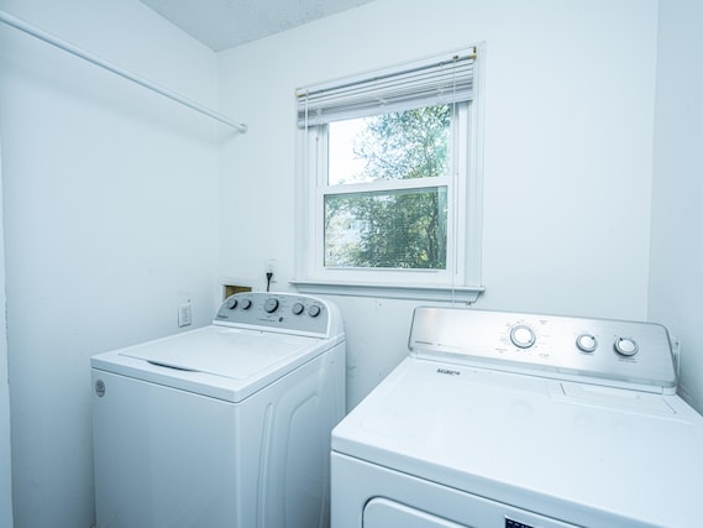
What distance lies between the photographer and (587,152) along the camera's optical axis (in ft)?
3.59

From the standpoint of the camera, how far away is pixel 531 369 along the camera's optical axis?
0.94 m

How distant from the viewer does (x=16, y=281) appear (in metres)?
1.13

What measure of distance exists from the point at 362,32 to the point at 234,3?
1.97 feet

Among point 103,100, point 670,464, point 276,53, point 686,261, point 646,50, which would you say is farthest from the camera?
point 276,53

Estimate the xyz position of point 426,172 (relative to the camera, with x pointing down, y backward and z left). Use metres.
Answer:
(-0.42, -1.43, -0.35)

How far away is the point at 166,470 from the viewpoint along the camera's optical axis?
95 centimetres

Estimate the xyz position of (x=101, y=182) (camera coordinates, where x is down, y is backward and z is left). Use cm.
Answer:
(-34, -135, 102)

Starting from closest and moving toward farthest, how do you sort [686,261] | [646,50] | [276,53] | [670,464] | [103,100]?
1. [670,464]
2. [686,261]
3. [646,50]
4. [103,100]
5. [276,53]

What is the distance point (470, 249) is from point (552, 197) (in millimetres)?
353

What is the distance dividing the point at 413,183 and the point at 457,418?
3.36 feet

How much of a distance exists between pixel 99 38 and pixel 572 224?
2.00 m

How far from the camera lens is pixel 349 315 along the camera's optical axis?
1510 mm

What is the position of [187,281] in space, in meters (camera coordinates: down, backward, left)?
(0.09, -1.71, 0.86)

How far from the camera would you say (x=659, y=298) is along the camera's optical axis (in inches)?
38.0

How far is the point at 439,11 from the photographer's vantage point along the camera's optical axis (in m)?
1.31

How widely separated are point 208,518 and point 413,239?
1206 millimetres

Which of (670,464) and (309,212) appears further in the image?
(309,212)

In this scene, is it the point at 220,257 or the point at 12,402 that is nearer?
the point at 12,402

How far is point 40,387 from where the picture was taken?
3.96 ft

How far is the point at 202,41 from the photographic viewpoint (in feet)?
5.81

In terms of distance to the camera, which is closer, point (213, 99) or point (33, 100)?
point (33, 100)

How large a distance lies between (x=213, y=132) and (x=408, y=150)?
1.15 metres
